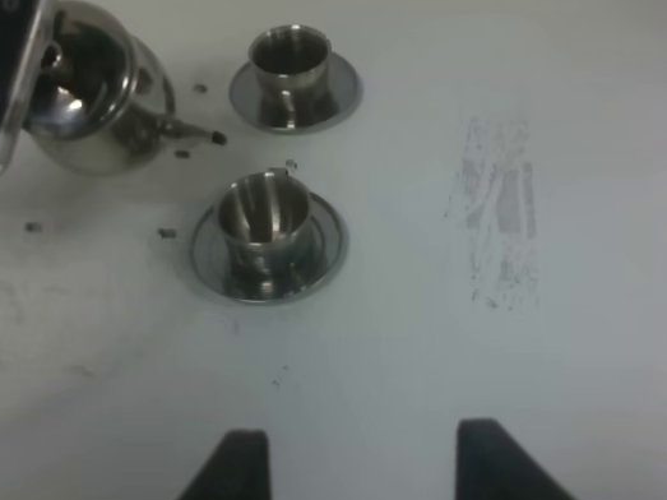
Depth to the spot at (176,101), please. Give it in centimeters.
~57.8 cm.

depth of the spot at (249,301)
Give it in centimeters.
~44.5 cm.

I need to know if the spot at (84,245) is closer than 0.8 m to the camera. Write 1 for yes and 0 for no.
1

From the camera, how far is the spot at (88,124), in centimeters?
~34.8 cm.

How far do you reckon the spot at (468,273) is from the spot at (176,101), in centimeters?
~26.4 cm.

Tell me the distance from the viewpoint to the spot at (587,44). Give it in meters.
~0.593 m.

